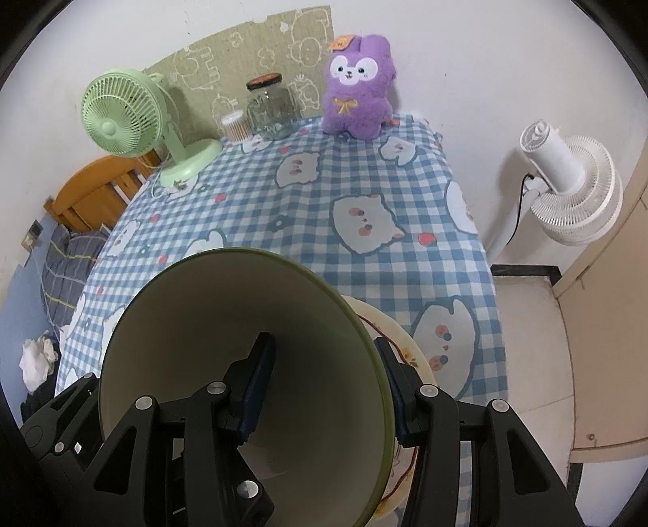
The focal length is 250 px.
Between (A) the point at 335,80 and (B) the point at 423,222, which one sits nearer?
(B) the point at 423,222

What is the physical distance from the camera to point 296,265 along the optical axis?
0.09 metres

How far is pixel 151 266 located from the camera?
0.34m

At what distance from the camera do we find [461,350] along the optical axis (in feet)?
0.67

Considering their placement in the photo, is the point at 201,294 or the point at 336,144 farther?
the point at 336,144

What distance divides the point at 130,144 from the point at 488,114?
0.78m

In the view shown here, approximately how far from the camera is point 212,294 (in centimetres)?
10.8

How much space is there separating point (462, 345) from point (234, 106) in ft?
2.11

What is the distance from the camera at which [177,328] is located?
0.363 ft

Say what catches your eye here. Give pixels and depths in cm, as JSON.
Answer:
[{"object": "checked tablecloth", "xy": [283, 202], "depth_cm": 34.8}, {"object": "green-rimmed bowl", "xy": [292, 316], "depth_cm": 10.0}, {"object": "flower-patterned plate", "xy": [409, 349], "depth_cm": 17.1}]

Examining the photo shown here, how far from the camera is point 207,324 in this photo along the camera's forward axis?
0.380 ft

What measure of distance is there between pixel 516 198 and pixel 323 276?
74.2 centimetres

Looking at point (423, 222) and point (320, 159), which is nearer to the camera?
point (423, 222)

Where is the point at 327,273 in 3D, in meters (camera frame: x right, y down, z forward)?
(0.005, -0.005, 0.269)

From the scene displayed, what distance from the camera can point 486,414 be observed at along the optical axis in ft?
0.20

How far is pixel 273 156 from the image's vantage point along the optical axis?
0.43 meters

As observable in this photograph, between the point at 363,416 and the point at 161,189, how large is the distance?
1.994ft

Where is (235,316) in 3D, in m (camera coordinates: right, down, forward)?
(-0.042, 0.018, 0.115)
